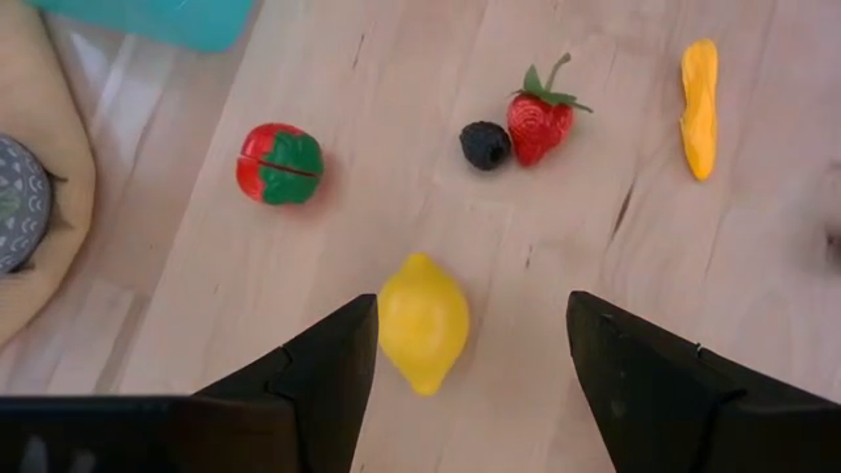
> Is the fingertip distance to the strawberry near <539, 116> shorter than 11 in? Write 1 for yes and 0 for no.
1
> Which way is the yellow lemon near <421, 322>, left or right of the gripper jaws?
That's left.
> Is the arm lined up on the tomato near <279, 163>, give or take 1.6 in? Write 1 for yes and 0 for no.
0
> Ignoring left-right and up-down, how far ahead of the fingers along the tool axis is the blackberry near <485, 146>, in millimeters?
118 mm.
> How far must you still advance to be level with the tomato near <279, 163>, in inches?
Something like 4.3 in.
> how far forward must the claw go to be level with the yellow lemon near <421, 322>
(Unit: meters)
0.063 m or so.
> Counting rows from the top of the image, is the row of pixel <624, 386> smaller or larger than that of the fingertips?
The row number is larger for pixel <624, 386>.
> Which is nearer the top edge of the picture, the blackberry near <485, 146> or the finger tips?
The blackberry near <485, 146> is nearer the top of the picture than the finger tips.
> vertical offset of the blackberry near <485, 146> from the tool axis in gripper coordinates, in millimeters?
It's 27 mm up.
